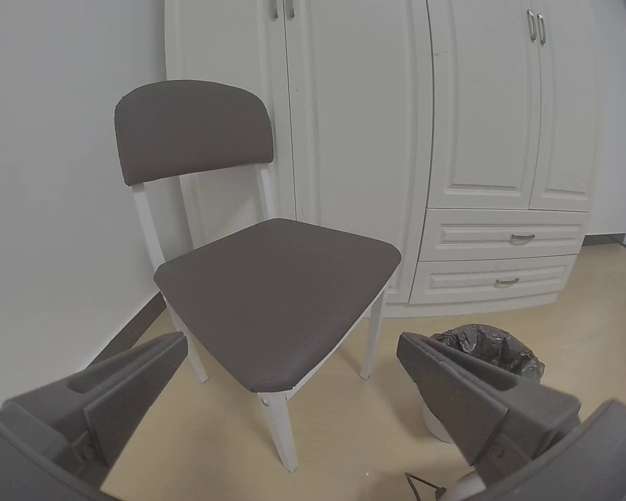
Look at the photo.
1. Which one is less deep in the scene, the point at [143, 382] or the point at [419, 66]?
the point at [143, 382]
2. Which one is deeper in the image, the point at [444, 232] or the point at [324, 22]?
the point at [444, 232]
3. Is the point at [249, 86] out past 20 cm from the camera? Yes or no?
yes
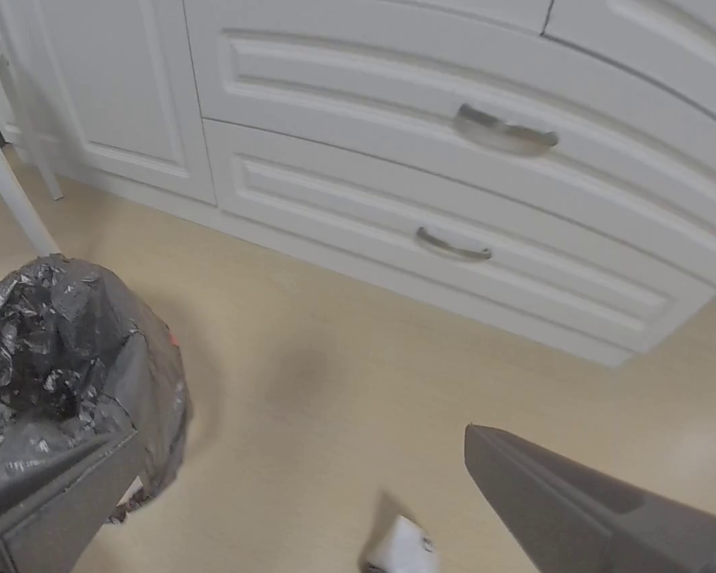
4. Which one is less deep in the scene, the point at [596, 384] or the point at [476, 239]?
the point at [476, 239]
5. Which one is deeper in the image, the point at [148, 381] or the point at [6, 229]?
the point at [6, 229]
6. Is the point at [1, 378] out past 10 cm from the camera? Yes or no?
yes
